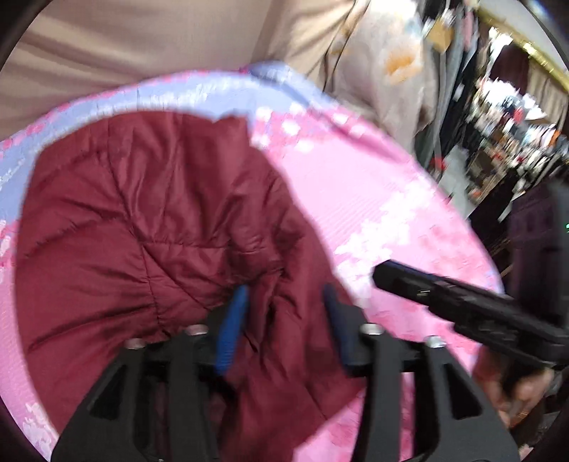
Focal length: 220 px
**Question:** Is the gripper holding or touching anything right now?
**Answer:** The black gripper's blurry tips appear to be at the dark red fabric, but it isn't clear whether they are gripping it.

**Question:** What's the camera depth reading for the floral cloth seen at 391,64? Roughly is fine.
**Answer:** 37 cm

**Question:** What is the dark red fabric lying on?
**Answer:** A pink and blue floral cloth

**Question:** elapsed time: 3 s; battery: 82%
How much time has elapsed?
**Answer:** 3 seconds

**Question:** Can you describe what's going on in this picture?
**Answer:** A dark red piece of fabric lies loosely folded on a pink and blue floral cloth, with a black gripper reaching over it. A hand is visible at the right edge next to a black part of the device. Blurry bags or fabric items appear in the background.

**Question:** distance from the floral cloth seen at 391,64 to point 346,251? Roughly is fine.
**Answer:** 49 cm

